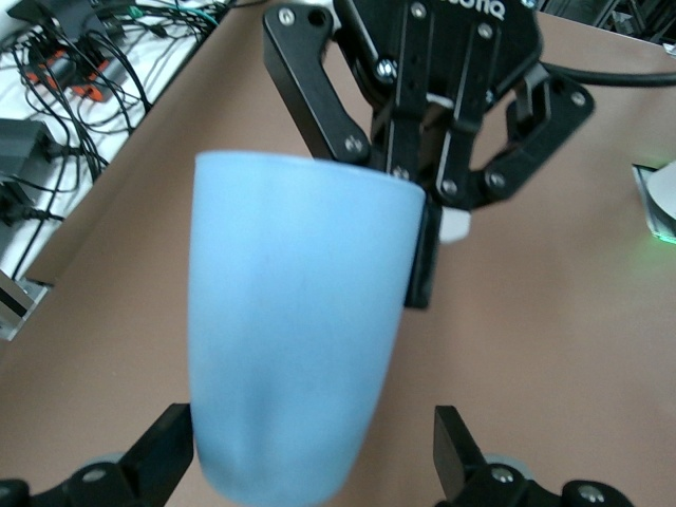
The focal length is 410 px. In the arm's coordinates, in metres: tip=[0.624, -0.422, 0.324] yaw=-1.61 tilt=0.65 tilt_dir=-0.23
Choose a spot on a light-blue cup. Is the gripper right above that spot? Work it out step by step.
Light-blue cup: pixel (303, 242)
Spot straight below the gripper: (315, 412)
Error right in the image ~ -0.011 m
Error up in the image ~ 0.027 m
Image right, in the arm's axes = (cos(yaw), sin(yaw)) = (cos(-1.61), sin(-1.61)) = (-0.039, -0.999)
Image up, in the arm's axes = (-sin(yaw), cos(yaw)) = (0.999, -0.039)
Move = error right * image right + error up * image up = -0.011 * (-0.039, -0.999) + 0.027 * (0.999, -0.039) = (0.027, 0.010) m
Goal = tip + move = (0.624, -0.422) + (0.027, 0.010) = (0.651, -0.412) m
Length of the move = sqrt(0.027**2 + 0.010**2) = 0.029 m
Lined up (within 0.02 m)? 0.029 >= 0.02, so no
